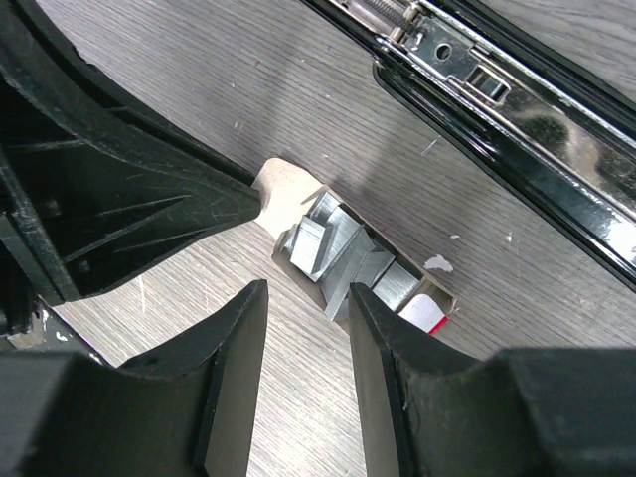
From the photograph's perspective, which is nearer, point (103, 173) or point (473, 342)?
point (103, 173)

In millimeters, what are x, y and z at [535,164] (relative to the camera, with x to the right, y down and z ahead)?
(69, -24, 120)

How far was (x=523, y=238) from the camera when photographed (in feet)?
0.450

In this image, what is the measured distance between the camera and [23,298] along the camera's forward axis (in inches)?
4.66

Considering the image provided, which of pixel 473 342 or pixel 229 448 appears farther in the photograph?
pixel 473 342

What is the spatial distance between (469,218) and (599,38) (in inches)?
2.56

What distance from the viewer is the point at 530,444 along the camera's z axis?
33 mm

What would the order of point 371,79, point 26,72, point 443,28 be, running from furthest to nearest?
1. point 371,79
2. point 443,28
3. point 26,72

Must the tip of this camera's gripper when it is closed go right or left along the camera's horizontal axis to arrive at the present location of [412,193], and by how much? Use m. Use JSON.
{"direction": "right", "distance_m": 0.041}

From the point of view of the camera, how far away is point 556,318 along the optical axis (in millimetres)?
139

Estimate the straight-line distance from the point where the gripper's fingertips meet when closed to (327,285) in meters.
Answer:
0.018

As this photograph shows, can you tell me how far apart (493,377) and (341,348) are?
0.148 m

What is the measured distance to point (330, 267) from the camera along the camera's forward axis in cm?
16.3

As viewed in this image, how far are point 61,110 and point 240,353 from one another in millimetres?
70

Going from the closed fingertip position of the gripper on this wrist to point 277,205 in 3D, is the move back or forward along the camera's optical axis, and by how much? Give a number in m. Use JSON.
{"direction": "forward", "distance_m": 0.026}

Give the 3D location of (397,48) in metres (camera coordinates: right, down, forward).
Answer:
(0.025, -0.057, 0.113)

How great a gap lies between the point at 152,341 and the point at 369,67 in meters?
0.201

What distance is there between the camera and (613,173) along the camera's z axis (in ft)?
0.322

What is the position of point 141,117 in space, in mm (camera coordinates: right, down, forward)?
(-57, -41, 128)

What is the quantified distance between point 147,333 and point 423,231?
18.4 cm

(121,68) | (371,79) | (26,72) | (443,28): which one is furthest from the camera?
(121,68)

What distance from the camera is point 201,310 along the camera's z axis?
21.7 cm

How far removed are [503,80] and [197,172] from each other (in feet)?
0.324

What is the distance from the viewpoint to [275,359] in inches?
7.95

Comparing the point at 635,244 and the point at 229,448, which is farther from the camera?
the point at 635,244

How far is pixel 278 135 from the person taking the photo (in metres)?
0.169

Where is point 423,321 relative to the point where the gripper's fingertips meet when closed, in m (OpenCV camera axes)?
(0.045, 0.012, 0.000)
